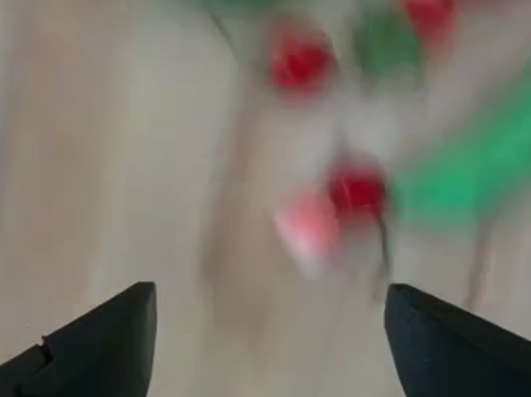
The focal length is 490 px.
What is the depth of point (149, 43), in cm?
20.5
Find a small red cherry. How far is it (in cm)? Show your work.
Pixel: (303, 60)
Endpoints: (271, 57), (333, 57)
Apparent size = 333 − 271 = 62 px
True size ≈ 2.4 cm
Distance = focal length × true size / apparent size = 490 × 2.4 / 62 = 19.0 cm
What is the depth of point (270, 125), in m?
0.207
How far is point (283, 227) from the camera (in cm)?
20.9
